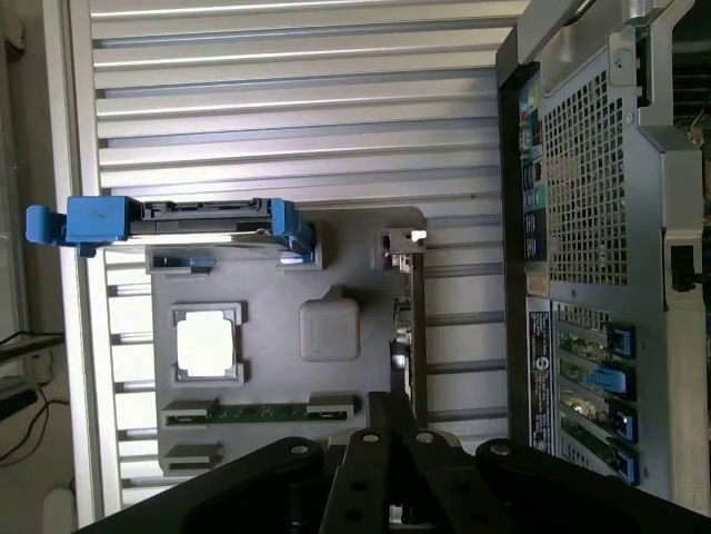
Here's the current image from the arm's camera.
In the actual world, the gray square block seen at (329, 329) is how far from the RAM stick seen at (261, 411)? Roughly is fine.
That's roughly 0.16 m.
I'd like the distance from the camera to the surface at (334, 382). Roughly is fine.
The surface at (334, 382) sits about 0.35 m away.
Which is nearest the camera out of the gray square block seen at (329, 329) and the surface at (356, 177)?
Going with the gray square block seen at (329, 329).
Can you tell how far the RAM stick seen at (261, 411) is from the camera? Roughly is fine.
About 0.34 m.
